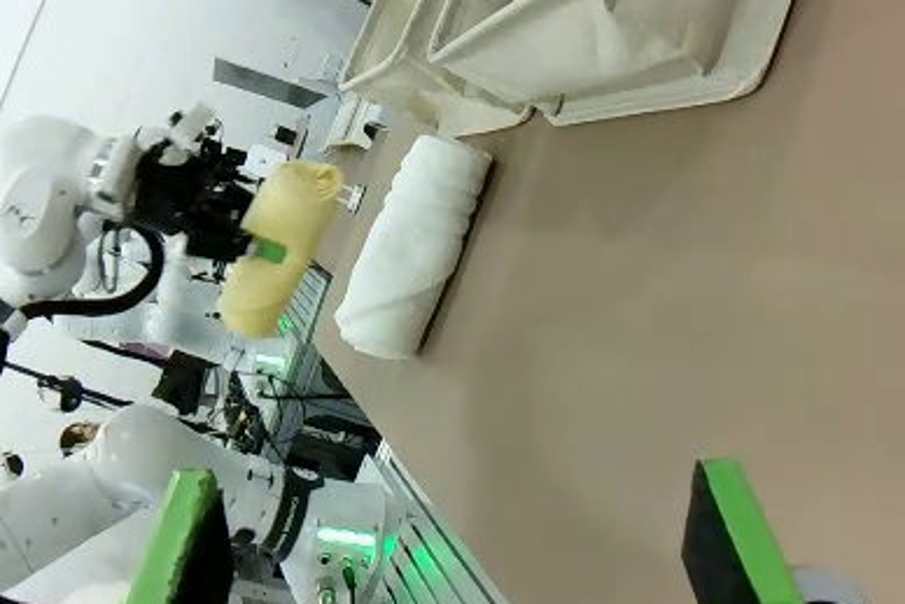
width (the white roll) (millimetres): 82
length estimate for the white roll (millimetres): 209
